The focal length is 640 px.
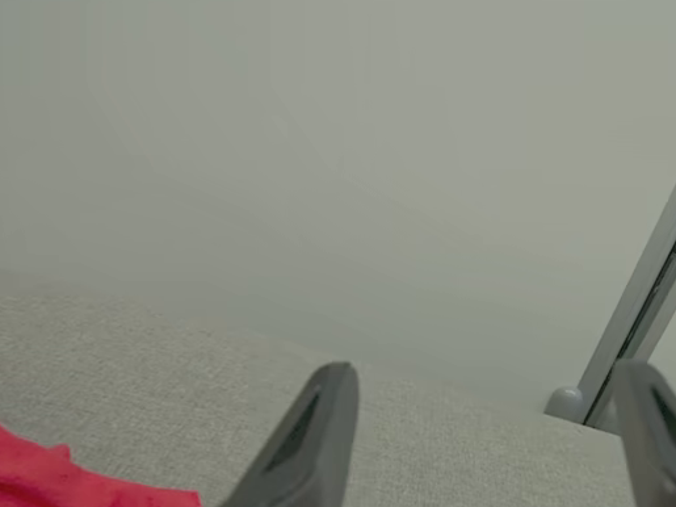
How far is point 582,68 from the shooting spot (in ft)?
2.030

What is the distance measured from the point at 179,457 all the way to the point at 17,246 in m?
0.573

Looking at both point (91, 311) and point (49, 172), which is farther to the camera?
point (49, 172)

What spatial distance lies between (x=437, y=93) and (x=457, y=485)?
0.438 m

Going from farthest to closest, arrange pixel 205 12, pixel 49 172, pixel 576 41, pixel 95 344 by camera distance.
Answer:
1. pixel 49 172
2. pixel 205 12
3. pixel 576 41
4. pixel 95 344

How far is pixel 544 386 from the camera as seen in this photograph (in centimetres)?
73.4

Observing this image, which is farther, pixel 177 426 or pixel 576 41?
pixel 576 41

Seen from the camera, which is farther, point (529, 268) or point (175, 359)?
point (529, 268)

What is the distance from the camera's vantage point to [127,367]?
363mm

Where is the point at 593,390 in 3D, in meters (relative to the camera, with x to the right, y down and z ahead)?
(0.302, 0.163, 0.720)

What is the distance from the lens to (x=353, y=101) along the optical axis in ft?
2.209

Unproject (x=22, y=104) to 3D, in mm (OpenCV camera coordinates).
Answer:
(-300, -142, 738)

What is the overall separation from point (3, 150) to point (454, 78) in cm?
46.3

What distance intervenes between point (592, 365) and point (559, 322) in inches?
2.81

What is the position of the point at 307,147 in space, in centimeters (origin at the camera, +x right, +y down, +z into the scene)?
(-2.7, -10.5, 69.7)

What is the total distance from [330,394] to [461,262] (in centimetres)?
62.2

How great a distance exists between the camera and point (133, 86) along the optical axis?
0.711 m

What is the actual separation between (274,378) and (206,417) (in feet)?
0.199

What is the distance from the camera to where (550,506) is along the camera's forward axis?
1.023 ft

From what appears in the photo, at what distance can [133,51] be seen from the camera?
70.1 centimetres

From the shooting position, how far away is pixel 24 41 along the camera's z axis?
71.7 cm

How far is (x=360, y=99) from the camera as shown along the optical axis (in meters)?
0.671

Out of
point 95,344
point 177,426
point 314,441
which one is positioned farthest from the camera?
point 95,344
